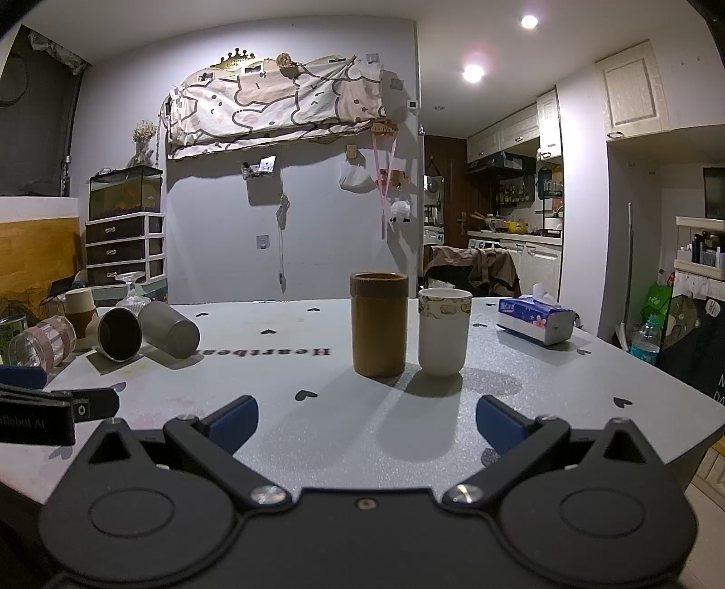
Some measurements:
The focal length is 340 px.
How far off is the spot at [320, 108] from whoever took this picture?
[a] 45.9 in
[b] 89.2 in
a
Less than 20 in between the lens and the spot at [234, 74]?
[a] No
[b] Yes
a
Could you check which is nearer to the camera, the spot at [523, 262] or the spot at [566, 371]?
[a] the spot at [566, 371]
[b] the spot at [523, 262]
a
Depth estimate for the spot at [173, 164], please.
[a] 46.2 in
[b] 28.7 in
a
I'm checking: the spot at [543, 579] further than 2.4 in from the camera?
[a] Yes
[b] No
b
